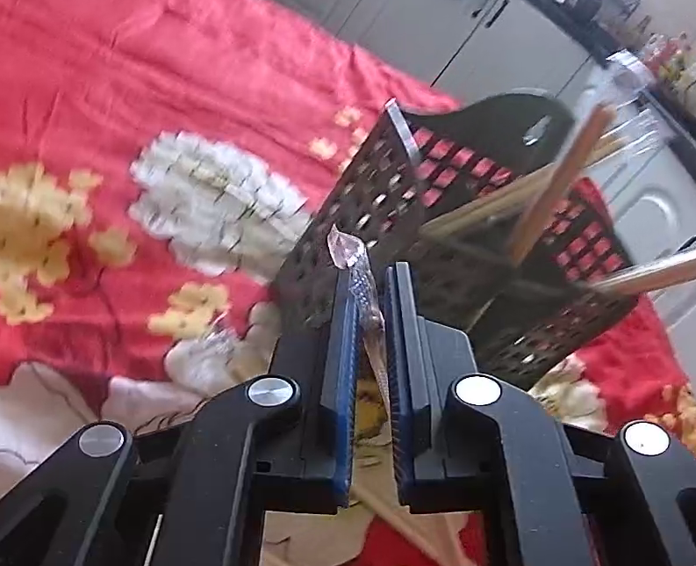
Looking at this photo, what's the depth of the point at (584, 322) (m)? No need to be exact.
About 0.29 metres.
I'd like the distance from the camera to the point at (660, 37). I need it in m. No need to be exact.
The camera is 1.87 metres from the point at (660, 37).
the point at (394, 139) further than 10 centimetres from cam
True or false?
true
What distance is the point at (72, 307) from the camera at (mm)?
218 millimetres, roughly.
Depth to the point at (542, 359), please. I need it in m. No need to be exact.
Looks like 0.32 metres.
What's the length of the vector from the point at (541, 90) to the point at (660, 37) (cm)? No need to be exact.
Just about 69 centimetres.
